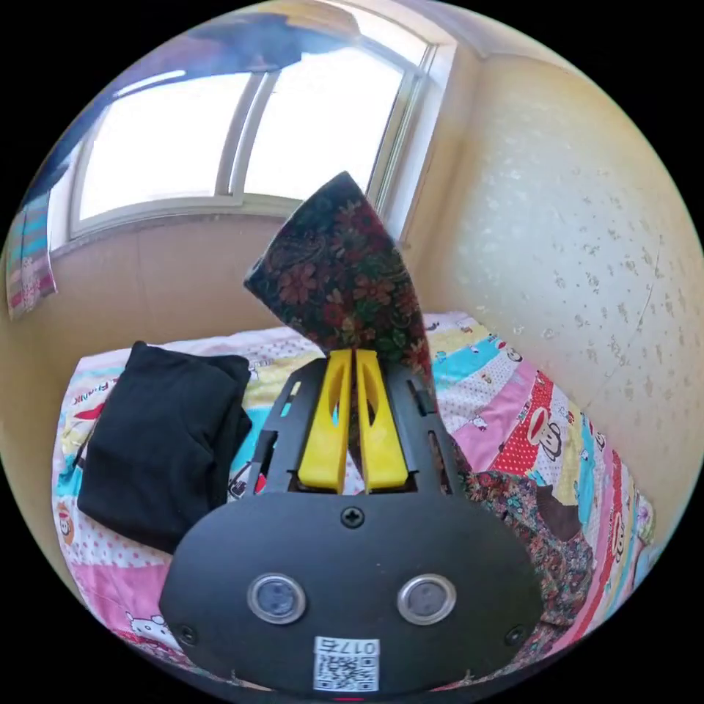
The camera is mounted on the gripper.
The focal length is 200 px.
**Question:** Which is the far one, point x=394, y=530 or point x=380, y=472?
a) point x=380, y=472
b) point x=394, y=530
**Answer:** a) point x=380, y=472

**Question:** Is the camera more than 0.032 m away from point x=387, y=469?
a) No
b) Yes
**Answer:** b) Yes

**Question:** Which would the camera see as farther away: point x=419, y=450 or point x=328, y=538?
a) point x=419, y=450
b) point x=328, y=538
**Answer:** a) point x=419, y=450

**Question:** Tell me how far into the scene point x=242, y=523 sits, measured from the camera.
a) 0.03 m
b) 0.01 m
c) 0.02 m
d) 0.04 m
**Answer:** d) 0.04 m

